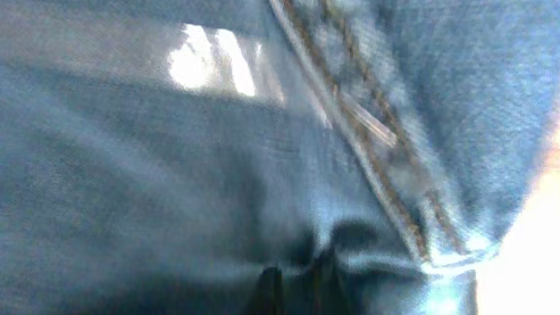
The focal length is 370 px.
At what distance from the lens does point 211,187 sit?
0.15 m

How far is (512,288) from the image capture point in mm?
186

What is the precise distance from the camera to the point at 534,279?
0.18 meters

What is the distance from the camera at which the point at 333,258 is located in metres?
0.14

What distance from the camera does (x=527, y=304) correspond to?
18.8cm

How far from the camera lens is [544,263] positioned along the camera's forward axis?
0.18 m

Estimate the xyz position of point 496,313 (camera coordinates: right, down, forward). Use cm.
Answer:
(11.1, 8.0, 18.8)

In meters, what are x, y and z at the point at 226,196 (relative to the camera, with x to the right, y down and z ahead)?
(-0.022, 0.016, 0.153)

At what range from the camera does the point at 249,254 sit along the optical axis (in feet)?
0.50

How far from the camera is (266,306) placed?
0.07 metres

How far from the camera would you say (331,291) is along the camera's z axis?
0.08m
